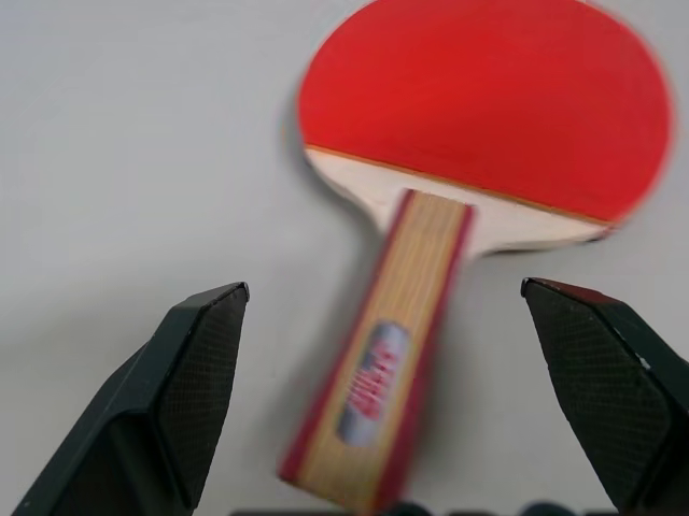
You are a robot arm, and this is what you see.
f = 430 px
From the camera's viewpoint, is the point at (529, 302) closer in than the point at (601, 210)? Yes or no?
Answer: Yes.
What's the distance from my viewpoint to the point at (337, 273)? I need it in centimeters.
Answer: 16.1 centimeters.
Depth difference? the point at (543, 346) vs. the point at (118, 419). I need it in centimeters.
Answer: 3.9 centimeters.
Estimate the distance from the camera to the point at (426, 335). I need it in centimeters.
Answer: 12.3 centimeters.
